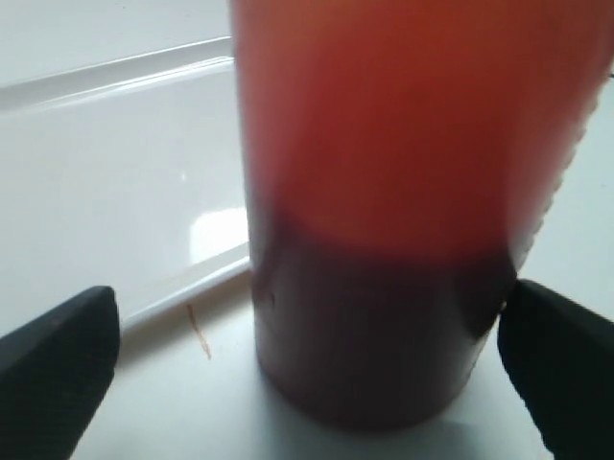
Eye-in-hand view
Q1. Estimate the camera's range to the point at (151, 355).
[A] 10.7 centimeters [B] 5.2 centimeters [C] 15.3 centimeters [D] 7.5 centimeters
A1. C

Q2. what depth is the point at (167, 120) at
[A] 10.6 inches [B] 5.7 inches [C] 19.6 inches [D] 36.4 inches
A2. A

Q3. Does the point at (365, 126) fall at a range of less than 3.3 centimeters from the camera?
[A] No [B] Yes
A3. A

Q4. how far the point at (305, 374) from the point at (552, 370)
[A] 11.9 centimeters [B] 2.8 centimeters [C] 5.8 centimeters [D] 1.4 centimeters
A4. C

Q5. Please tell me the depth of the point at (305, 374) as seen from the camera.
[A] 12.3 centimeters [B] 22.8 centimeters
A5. A

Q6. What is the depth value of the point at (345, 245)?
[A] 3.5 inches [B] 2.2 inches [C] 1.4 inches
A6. A

